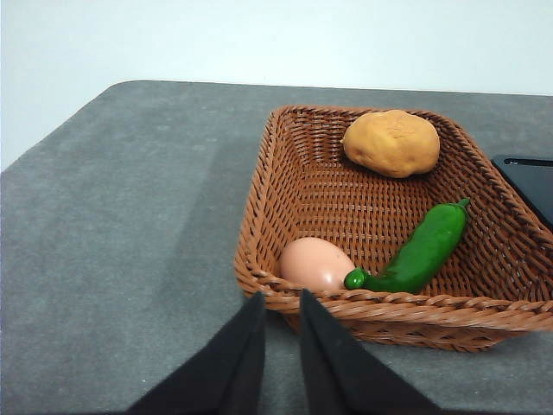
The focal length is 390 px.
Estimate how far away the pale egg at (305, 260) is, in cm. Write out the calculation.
Actual size ~ 4.4 cm
Opposite edges: (283, 250), (344, 278)
Size in the image = sqrt((344 - 283)**2 + (278 - 250)**2) = 67 px
Distance from the camera = focal length * actual size / size in the image = 390 * 4.4 / 67 = 25.6 cm
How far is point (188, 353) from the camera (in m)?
0.24
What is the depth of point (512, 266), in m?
0.26
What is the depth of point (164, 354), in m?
0.24
